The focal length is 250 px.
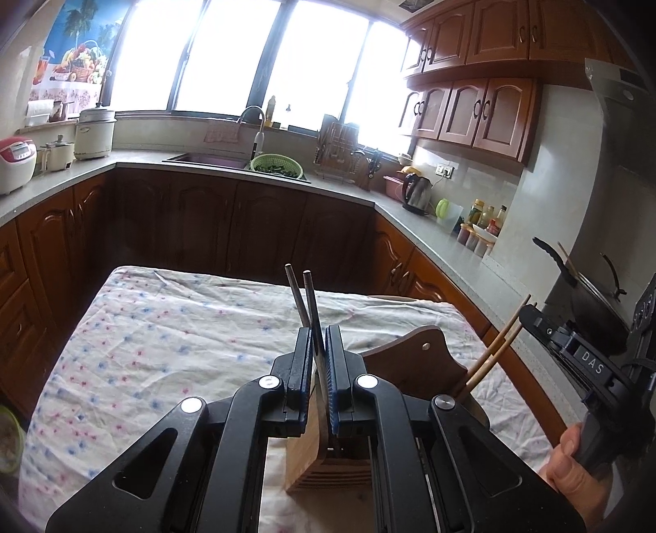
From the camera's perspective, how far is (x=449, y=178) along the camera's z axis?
144.8cm

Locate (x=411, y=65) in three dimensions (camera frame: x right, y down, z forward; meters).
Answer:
(0.651, -1.387, 1.213)

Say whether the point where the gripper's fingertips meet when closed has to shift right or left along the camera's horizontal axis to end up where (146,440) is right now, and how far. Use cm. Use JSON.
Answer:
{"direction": "left", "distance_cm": 4.4}

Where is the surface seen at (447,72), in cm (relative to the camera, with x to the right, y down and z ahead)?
(73.0, -109.0, 94.2)

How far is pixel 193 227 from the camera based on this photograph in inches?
47.40

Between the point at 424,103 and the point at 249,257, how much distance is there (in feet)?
4.836

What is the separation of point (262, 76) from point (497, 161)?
163.8 cm

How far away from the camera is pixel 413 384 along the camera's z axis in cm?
17.7

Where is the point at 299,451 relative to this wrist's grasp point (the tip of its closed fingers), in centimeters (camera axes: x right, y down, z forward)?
(-1.2, 10.8, 3.0)

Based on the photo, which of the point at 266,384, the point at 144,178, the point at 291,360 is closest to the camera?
the point at 266,384

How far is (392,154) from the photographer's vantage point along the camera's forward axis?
1852 millimetres

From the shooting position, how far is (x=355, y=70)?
1503 millimetres

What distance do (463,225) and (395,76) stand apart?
131.9 cm

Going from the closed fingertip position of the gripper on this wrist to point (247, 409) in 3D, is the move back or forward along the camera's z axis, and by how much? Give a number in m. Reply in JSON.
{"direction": "back", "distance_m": 0.068}

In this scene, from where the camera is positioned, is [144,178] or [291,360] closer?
[291,360]

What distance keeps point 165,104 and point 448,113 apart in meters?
1.963

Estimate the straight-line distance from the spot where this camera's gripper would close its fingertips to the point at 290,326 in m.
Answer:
0.271

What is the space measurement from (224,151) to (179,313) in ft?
4.903

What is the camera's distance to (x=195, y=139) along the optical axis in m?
1.428

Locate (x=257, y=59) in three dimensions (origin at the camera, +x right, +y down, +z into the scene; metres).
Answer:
(-0.431, -1.555, 1.365)

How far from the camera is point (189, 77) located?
4.358ft

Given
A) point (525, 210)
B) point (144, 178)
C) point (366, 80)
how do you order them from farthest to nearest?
point (366, 80) > point (144, 178) > point (525, 210)

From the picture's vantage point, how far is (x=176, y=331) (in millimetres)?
315

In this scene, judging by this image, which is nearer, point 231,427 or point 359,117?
point 231,427

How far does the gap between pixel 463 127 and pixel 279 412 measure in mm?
1411

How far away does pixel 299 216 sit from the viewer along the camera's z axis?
1271mm

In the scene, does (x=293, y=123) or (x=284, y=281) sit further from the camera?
(x=293, y=123)
